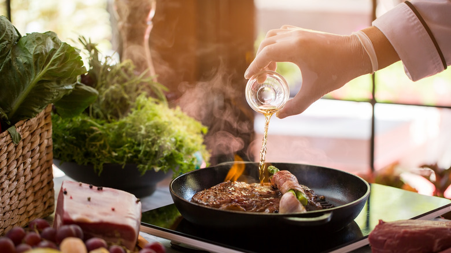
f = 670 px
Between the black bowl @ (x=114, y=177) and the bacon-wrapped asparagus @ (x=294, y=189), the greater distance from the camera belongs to the black bowl.
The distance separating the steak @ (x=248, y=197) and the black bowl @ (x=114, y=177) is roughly 28.0 cm.
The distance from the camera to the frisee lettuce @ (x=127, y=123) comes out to 121.6 cm.
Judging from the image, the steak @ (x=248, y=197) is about 17.7 cm long.
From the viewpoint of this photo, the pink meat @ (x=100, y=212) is 84.0 cm away.
